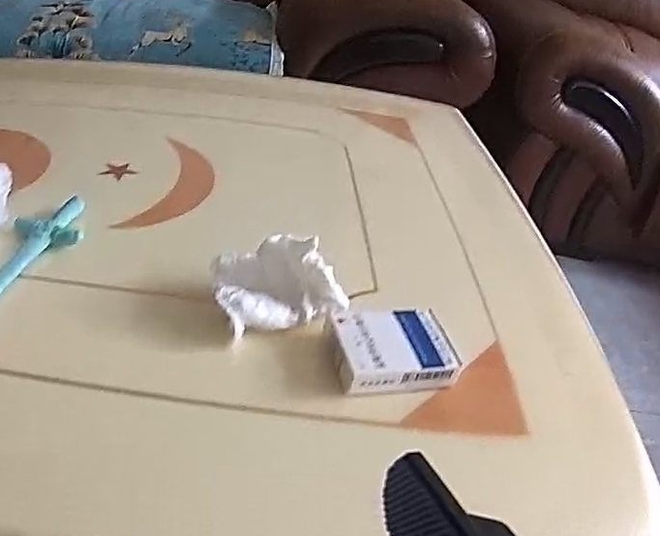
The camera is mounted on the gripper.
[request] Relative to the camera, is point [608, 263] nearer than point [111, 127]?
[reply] no
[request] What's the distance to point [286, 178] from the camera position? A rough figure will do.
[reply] 63 centimeters from the camera.
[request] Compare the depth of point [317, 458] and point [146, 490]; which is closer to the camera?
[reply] Point [146, 490], by the look of it.
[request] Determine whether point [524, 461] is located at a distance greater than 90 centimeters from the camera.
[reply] no
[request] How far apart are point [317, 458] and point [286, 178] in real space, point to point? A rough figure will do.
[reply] My estimate is 35 centimeters.
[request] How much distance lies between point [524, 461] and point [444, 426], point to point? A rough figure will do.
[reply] approx 6 centimeters
